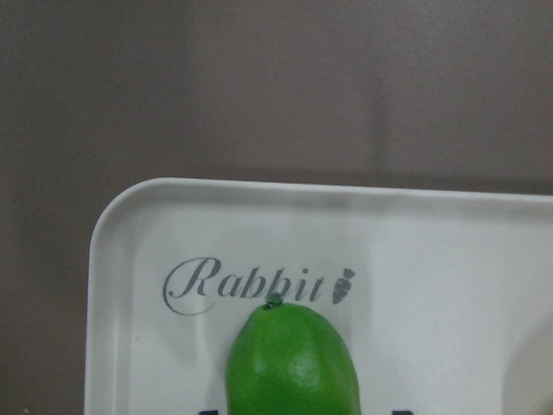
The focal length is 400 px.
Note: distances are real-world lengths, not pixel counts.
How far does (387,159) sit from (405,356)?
9.0 centimetres

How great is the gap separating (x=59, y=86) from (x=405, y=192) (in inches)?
6.51

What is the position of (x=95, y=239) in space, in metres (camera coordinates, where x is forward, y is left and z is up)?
(0.175, 0.079, -0.013)

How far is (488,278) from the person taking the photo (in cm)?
18.0

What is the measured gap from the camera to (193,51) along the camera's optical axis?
0.185 metres

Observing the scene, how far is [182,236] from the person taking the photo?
0.185 meters

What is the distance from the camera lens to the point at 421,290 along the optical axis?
18.1 cm

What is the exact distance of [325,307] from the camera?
18.3cm

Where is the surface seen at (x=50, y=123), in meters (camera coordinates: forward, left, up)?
(0.188, 0.106, 0.041)

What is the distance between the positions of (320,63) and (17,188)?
0.153 metres

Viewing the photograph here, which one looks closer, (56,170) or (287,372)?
(287,372)

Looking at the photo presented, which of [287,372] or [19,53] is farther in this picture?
[19,53]

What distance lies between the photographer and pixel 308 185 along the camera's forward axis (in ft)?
0.567

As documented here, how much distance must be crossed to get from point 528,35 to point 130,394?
24.4 cm

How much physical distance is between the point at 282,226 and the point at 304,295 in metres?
0.033

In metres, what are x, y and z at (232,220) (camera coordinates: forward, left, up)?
(0.184, 0.021, -0.005)

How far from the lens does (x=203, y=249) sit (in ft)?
0.607

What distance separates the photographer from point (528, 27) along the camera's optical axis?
179mm

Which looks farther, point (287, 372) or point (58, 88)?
point (58, 88)

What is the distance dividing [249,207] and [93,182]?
0.074m

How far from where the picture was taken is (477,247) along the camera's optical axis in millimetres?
180
